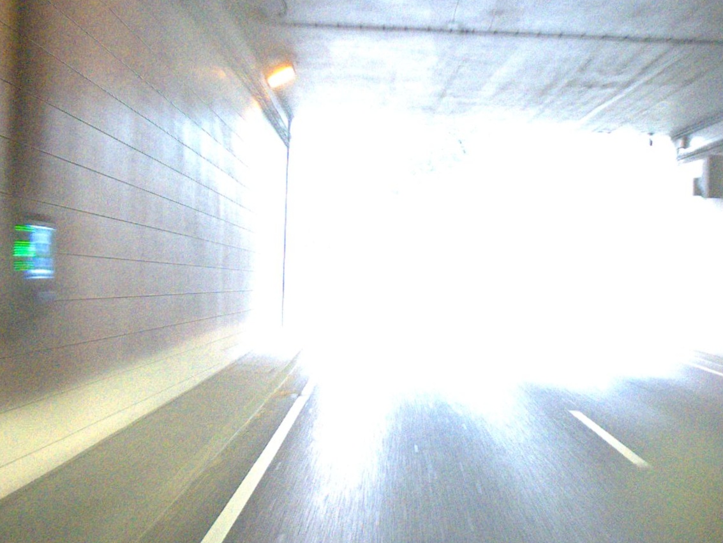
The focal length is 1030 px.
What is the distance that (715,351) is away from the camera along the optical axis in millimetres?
17666

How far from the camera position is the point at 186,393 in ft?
37.1

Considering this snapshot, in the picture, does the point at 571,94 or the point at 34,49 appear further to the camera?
the point at 571,94

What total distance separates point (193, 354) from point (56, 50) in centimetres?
529

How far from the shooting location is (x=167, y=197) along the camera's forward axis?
1019 cm

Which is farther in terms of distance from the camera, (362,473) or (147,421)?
(147,421)

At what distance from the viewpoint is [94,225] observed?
25.0 feet

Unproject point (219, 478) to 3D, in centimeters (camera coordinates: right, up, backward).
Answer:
(-106, -148, -780)

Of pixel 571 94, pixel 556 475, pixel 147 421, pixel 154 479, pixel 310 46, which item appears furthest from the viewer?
pixel 571 94

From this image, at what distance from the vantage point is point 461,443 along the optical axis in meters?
9.26

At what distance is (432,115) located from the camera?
2233 cm

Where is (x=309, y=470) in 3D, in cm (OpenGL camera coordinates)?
(-41, -148, -807)

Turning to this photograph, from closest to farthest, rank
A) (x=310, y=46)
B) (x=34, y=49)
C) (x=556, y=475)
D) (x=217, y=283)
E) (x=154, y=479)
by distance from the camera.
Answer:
(x=34, y=49) → (x=154, y=479) → (x=556, y=475) → (x=217, y=283) → (x=310, y=46)

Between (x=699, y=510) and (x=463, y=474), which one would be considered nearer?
(x=699, y=510)

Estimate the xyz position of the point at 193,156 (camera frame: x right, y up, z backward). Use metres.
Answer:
(-1.83, 1.20, -11.40)

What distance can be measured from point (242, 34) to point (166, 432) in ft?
23.7

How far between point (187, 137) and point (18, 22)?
4847 millimetres

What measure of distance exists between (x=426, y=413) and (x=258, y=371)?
359cm

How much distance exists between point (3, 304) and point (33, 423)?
0.93 m

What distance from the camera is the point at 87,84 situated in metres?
7.50

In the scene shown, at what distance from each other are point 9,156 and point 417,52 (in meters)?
10.6

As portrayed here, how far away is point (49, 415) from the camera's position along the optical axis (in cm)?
679

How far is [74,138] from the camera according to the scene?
23.0 feet
